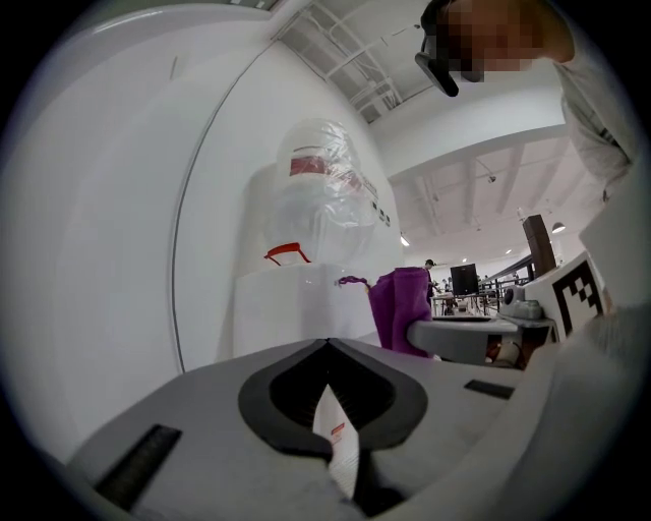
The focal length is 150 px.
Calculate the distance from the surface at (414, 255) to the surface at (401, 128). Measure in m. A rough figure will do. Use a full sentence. The distance of the surface at (414, 255) from the surface at (401, 128) is about 5.4 m.
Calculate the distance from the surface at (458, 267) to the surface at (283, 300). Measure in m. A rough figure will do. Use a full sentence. The distance of the surface at (458, 267) from the surface at (283, 300) is about 2.9 m.
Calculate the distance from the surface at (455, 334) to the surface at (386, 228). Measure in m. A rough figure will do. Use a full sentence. The distance of the surface at (455, 334) from the surface at (386, 228) is about 1.2 m.
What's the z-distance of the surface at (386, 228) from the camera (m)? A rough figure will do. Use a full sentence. The picture puts the surface at (386, 228) at a depth of 1.2 m.
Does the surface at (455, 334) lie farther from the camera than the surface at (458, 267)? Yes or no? no
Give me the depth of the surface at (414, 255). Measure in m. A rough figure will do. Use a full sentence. From the viewpoint of this photo, the surface at (414, 255) is 6.0 m away.
